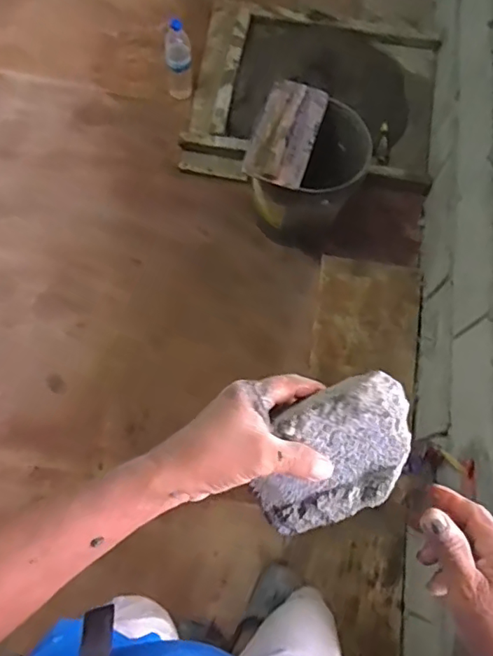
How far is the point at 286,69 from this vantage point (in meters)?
1.72

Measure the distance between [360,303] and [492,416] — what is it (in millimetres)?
594

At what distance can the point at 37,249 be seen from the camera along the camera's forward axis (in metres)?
1.57

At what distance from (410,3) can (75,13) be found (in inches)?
48.51

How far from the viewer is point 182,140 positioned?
1.60 metres

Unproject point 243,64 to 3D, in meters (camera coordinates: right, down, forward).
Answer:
(-0.011, -0.879, 1.728)

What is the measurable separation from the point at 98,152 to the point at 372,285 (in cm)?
93.0

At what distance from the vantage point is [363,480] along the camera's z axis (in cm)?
40.9

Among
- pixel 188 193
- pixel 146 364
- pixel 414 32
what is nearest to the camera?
pixel 146 364

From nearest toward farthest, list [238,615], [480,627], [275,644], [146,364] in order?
1. [480,627]
2. [275,644]
3. [238,615]
4. [146,364]

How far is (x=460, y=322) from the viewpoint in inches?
49.27

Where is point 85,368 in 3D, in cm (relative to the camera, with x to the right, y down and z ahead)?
(-43.0, 10.9, 138.1)

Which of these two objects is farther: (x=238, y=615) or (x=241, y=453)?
(x=238, y=615)

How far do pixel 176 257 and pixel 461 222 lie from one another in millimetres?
761

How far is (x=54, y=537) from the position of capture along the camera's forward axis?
0.35 meters

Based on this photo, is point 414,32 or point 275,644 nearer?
point 275,644

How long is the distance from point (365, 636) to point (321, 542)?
8.72 inches

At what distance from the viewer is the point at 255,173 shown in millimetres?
1285

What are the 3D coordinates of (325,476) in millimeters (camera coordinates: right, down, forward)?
(62, 115, 402)

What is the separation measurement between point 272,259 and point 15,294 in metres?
0.71

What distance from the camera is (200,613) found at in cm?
121.6

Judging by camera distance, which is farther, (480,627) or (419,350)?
(419,350)

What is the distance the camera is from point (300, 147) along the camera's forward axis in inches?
50.99
